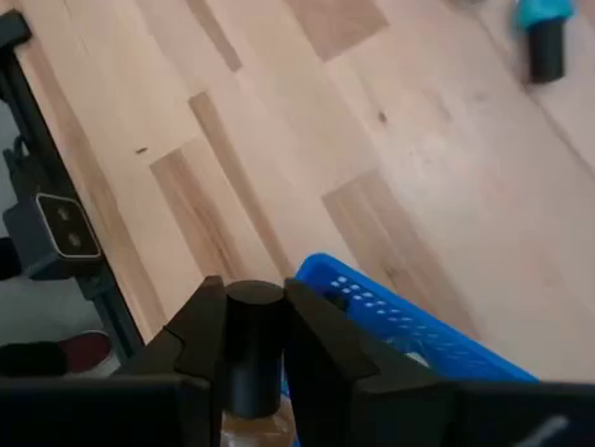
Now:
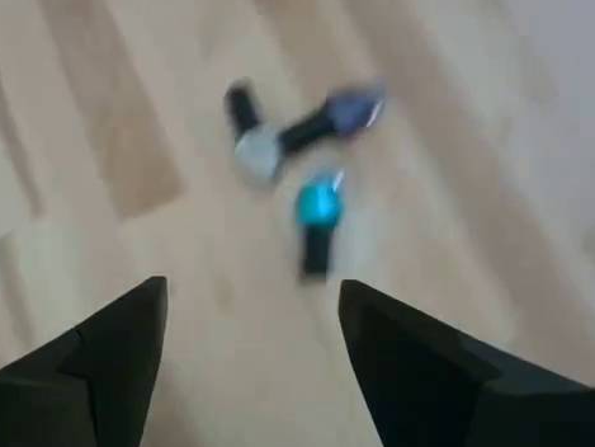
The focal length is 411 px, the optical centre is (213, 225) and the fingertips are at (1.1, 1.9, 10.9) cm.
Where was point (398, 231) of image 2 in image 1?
out of view
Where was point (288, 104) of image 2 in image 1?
out of view
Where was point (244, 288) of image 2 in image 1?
[461, 102]
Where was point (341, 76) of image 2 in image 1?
out of view
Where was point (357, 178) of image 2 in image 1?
out of view
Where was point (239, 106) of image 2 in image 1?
out of view
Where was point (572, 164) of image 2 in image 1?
out of view
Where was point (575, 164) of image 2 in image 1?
out of view
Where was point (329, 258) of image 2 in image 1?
[564, 52]
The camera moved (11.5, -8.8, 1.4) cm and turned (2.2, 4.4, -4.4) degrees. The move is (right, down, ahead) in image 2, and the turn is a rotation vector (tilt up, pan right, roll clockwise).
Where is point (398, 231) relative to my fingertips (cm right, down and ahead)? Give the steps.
Match in image 1: out of view, so can't triangulate
Depth by eye ≈ 23.0 cm
Right of the camera ≈ 10.5 cm
Down from the camera ≈ 0.4 cm
From the fingertips = (right, down, depth) − fingertips = (10.5, 0.4, 23.0) − (1.1, 1.9, 10.9) = (9.4, -1.5, 12.1) cm
If I closed now, would that point be between the fingertips? no
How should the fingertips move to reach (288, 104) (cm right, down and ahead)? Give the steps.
Match in image 1: out of view, so can't triangulate
Depth by eye ≈ 25.1 cm
Right of the camera = (x − centre x) × depth ÷ focal length = (288 − 213) × 25.1 ÷ 411 = 4.6 cm
Down from the camera = (y − centre y) × depth ÷ focal length = (104 − 225) × 25.1 ÷ 411 = -7.4 cm
From the fingertips = (right, down, depth) − fingertips = (4.6, -7.4, 25.1) − (1.1, 1.9, 10.9) = (3.5, -9.3, 14.2) cm
If I closed now, would that point be between the fingertips? no
